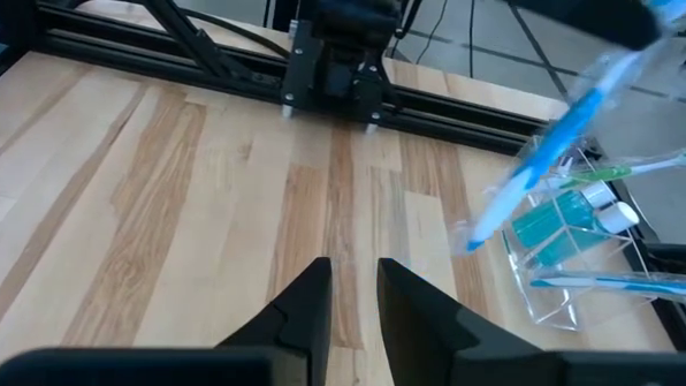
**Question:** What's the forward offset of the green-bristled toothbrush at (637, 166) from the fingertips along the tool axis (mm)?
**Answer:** 248

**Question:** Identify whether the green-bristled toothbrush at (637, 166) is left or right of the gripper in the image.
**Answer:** right

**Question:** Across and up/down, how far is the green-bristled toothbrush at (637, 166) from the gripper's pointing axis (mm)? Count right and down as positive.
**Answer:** 291, 30

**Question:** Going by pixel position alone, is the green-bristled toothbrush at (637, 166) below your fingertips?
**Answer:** no

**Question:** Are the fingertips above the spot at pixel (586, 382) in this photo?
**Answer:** yes

